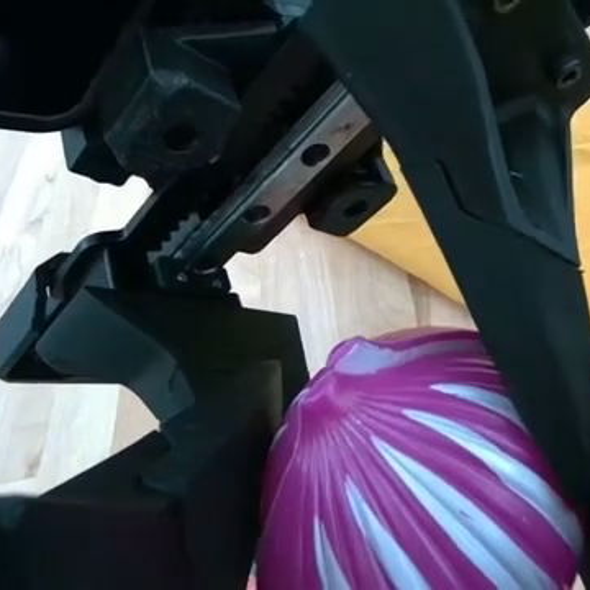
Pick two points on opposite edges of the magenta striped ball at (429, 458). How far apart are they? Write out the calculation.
Actual span ≈ 4.1 cm
Edge pixels: (268, 460), (540, 458)
Apparent span = √((540 − 268)² + (460 − 458)²) = 272 px
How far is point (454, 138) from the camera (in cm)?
7.7
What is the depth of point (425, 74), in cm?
7.6
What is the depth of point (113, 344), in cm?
11.7
